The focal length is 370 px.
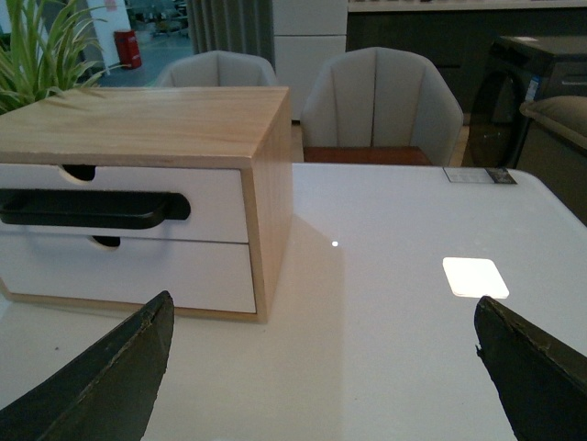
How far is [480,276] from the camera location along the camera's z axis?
523 millimetres

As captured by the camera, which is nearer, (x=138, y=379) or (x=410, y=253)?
(x=138, y=379)

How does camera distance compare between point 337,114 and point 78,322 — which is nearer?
point 78,322

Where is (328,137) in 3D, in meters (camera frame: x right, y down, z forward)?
(0.114, -0.283, 1.184)

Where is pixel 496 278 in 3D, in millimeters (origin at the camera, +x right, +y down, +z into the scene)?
(290, 77, 517)

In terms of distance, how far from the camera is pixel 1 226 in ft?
1.293

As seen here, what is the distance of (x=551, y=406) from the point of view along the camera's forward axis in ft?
0.240

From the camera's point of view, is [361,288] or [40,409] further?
[361,288]

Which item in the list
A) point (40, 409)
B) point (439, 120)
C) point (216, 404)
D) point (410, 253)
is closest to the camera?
point (40, 409)

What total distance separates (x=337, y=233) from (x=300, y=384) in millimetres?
284

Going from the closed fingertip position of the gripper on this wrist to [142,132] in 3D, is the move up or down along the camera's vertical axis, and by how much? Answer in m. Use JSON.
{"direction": "up", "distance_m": 0.119}

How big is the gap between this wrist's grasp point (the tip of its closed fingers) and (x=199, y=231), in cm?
28.3

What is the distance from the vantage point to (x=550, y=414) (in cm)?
7.4

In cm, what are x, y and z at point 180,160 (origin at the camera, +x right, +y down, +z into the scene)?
(-10.1, -5.8, 32.6)

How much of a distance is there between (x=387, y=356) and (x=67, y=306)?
0.404m

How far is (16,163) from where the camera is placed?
1.153 ft

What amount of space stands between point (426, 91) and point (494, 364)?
119.3 cm

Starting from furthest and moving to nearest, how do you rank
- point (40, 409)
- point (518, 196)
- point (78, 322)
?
1. point (518, 196)
2. point (78, 322)
3. point (40, 409)

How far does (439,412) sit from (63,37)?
0.777m

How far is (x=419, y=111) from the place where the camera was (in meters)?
1.158

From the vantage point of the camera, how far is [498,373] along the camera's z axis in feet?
0.290

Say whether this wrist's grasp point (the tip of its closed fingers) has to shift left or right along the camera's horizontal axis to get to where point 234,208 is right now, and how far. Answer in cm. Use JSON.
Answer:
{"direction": "left", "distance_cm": 6.4}

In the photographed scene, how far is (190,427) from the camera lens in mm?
346

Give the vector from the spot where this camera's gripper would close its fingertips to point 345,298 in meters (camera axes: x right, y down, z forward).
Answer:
(0.061, 0.075, 0.385)

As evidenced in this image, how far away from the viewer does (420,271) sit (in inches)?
20.92

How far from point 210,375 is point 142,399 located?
1.090 feet

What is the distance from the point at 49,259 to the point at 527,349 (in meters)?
0.472
